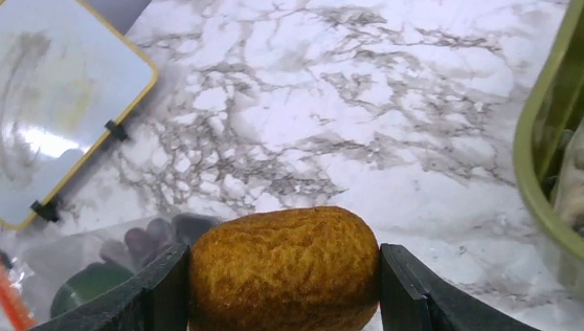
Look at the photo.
**Is the spot at (447, 50) nearer the camera than the olive bin at (555, 111) is?**
no

**How much larger is the depth of the spot at (284, 85) than that of the spot at (519, 202)?**
185 mm

**Estimate, in the real 3D scene, the distance from the spot at (284, 85) to the olive bin at (555, 111).**
355 mm

**How far off is the spot at (222, 0) from the spot at (188, 270)?**
652 mm

**How far back from the spot at (188, 270) is the spot at (222, 0) along the optical axis?**
583 mm

**distance from camera to the spot at (224, 172)?**
552 mm

